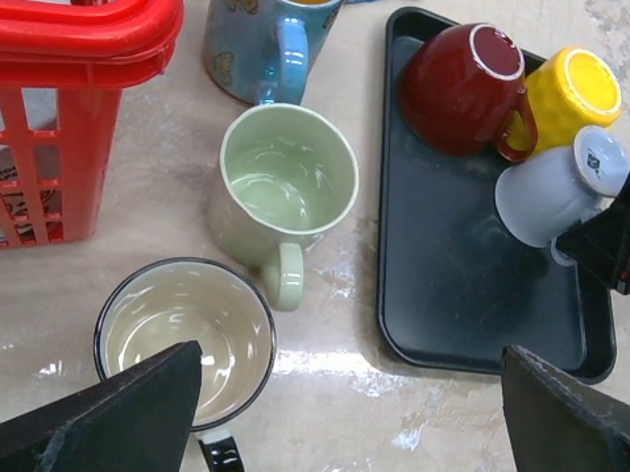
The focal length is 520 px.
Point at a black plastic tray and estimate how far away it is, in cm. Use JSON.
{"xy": [467, 292], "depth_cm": 44.5}
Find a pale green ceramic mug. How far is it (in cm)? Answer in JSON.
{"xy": [285, 186], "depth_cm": 39.5}
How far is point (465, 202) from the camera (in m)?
0.475
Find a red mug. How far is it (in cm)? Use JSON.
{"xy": [461, 85], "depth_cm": 42.7}
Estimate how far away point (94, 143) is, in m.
0.200
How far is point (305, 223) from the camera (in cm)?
39.7
